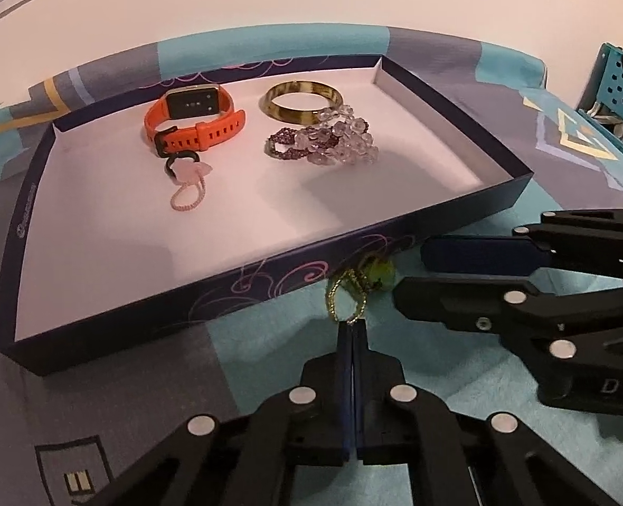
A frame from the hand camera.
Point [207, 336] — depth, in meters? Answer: 0.127 m
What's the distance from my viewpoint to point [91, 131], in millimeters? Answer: 195 mm
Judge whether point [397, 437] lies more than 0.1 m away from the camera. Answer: Nope
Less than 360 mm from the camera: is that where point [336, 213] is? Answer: Yep
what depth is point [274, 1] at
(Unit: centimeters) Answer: 25.3 cm
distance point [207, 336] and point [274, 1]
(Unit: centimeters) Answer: 31.1 cm
